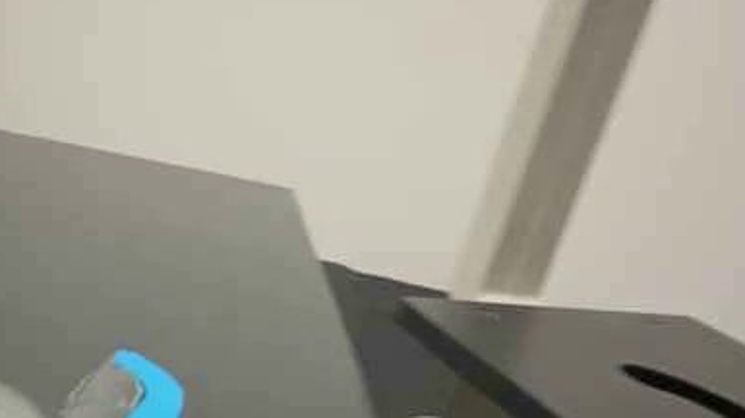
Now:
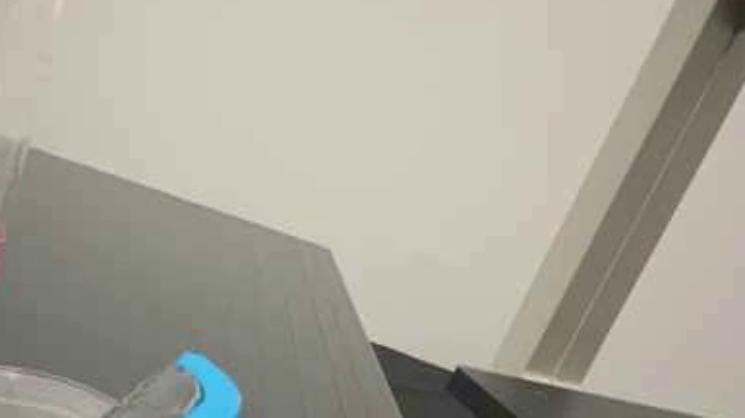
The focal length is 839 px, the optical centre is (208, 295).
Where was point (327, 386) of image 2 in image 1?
[267, 344]
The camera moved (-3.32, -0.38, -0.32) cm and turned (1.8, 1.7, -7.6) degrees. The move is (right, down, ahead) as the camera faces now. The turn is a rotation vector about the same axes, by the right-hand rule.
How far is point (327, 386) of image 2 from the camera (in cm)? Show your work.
Match in image 1: (267, 344)
Lens distortion: small
Without the rotation = (267, 344) rotated by (-1.8, -1.7, 7.6) degrees = (233, 376)
Disparity in x = 233 - 327 = -94 px
Pixels from centre = 233 - 208 = 25 px
Depth = (focal length · move right - pixels from centre · move ahead) / disparity = (839 · (-3.32) - 25 · (-0.32)) / (-94) = (-2785.48 - (-8)) / (-94) = -2777.48 / (-94) = 29.5 cm
